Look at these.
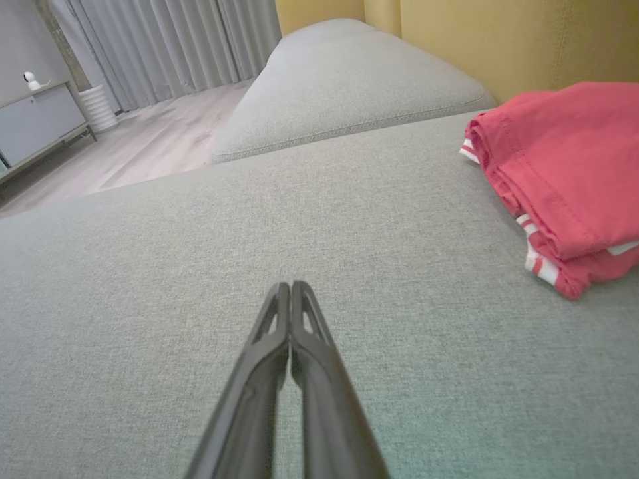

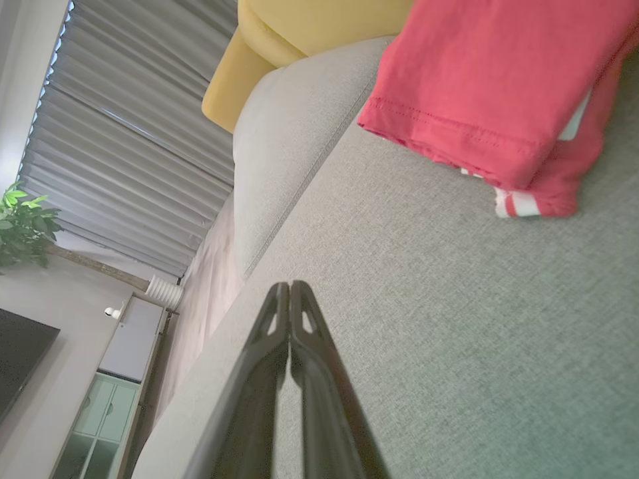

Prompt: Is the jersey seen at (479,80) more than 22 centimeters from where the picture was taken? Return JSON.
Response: {"value": false}

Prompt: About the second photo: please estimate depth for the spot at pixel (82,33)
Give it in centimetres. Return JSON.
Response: {"value_cm": 285.2}

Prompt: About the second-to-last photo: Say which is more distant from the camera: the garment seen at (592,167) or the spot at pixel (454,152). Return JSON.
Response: {"value": "spot at pixel (454,152)"}

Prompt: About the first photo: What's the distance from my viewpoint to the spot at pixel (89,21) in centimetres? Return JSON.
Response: {"value_cm": 312.7}

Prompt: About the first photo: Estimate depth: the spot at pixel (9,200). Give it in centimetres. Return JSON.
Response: {"value_cm": 187.9}

